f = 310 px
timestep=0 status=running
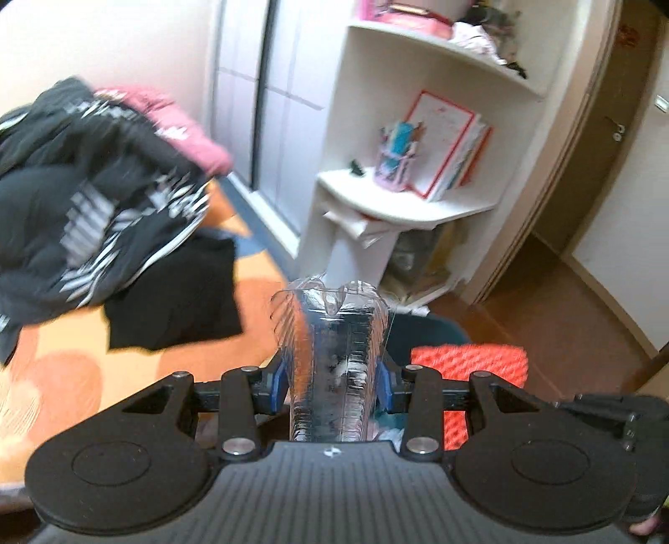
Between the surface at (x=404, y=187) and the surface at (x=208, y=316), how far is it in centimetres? 61.9 centimeters
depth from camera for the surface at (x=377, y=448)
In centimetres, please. 6.1 centimeters
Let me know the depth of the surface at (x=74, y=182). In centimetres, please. 38.2 centimeters
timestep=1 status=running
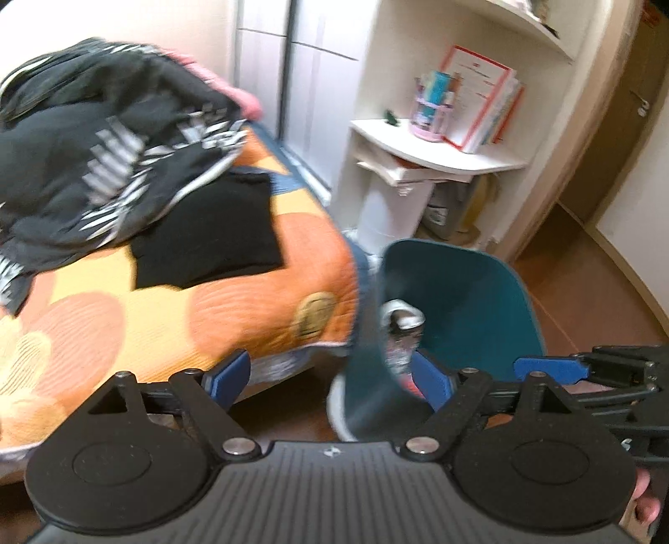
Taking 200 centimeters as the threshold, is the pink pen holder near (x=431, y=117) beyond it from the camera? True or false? False
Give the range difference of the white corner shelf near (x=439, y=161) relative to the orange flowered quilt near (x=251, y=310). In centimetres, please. 28.7 centimeters
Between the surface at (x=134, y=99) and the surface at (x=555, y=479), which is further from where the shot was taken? The surface at (x=134, y=99)
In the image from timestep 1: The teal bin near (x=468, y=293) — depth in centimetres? 48.4 centimeters
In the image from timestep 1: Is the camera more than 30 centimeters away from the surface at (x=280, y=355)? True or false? True
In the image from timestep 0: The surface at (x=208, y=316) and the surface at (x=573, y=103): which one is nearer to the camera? The surface at (x=208, y=316)
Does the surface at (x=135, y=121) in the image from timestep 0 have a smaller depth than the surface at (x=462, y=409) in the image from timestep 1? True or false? False
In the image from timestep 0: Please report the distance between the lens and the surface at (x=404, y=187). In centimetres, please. 81.8 centimeters
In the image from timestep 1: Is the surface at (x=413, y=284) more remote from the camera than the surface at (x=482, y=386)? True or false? True
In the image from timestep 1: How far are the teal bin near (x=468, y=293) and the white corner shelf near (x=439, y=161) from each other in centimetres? 35.6 centimeters
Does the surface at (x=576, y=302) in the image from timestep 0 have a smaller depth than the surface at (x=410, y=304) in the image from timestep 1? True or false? False
